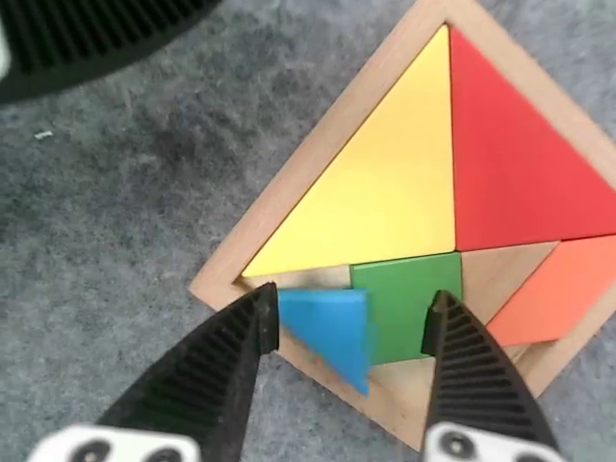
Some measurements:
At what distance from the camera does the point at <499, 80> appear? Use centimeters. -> I'd say 14 centimeters.
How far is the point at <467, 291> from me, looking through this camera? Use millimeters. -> Looks like 147 millimeters.
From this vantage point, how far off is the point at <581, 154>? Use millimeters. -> About 142 millimeters from the camera.
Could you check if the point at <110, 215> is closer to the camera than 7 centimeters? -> no
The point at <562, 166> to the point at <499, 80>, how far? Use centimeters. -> Around 4 centimeters.
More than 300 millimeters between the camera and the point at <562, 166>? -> no
